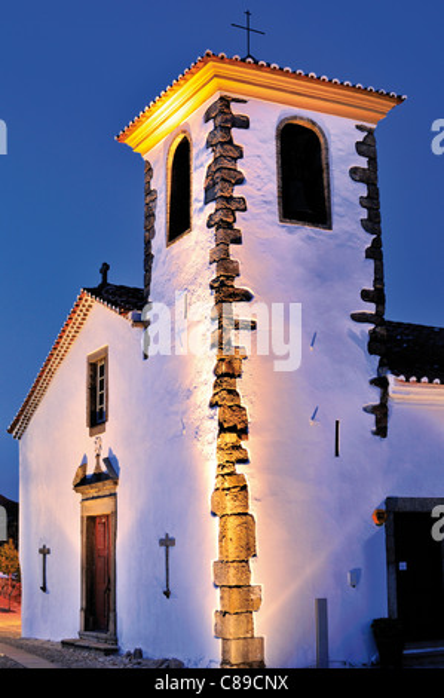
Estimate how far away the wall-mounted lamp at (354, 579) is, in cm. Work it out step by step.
Edge pixels: (355, 567), (353, 588)
Actual size ≈ 25.6 cm
Size in the image = √((355 - 353)² + (588 - 567)²) = 21 px
Focal length ≈ 910 px
Distance from the camera = focal length · actual size / size in the image = 910 · 25.6 / 21 = 1109.3 cm
